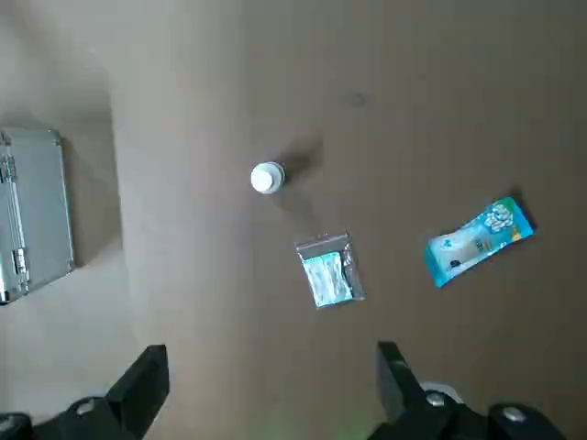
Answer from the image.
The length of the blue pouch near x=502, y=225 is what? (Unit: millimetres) 168 millimeters
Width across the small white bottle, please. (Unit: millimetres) 52 millimeters
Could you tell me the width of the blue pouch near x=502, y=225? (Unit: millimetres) 66 millimeters
